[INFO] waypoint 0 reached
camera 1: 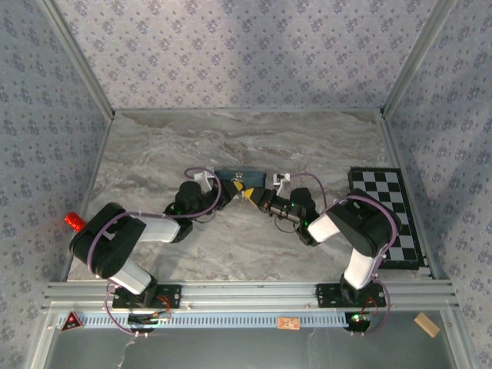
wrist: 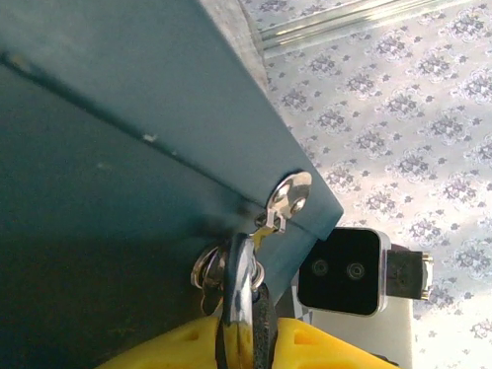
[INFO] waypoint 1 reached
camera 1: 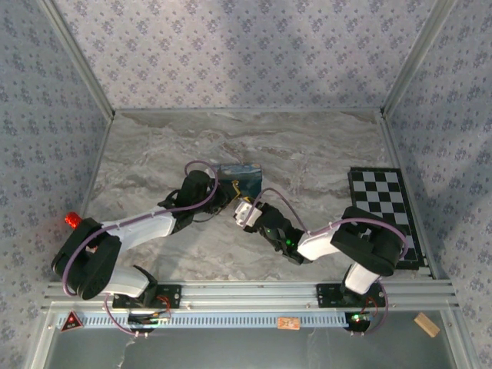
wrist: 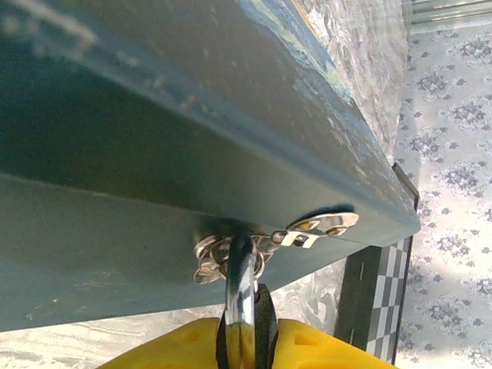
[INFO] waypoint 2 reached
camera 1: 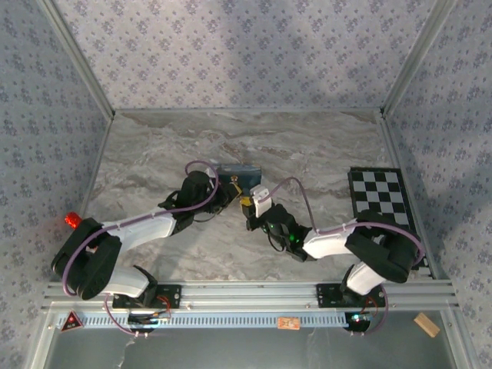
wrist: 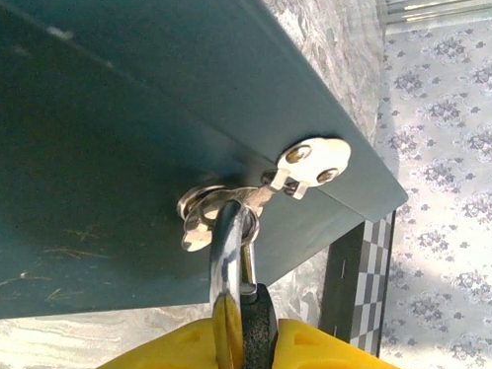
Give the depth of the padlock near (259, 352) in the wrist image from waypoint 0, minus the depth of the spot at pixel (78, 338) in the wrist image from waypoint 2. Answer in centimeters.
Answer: -10.9
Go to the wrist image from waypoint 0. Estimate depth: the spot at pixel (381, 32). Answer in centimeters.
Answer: 75.1
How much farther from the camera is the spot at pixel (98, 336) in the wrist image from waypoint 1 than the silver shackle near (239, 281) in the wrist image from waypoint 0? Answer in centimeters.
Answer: 10.8
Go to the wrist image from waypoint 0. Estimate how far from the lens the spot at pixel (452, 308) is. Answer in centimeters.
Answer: 63.7
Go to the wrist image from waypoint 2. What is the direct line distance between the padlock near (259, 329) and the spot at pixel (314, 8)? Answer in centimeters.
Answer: 40.1
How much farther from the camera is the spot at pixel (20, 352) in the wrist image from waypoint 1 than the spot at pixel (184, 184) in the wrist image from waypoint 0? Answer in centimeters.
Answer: 8.2
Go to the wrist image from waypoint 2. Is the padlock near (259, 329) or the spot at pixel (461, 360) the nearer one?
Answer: padlock near (259, 329)
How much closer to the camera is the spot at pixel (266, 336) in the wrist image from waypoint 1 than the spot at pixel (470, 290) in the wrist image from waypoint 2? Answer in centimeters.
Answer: 54.5
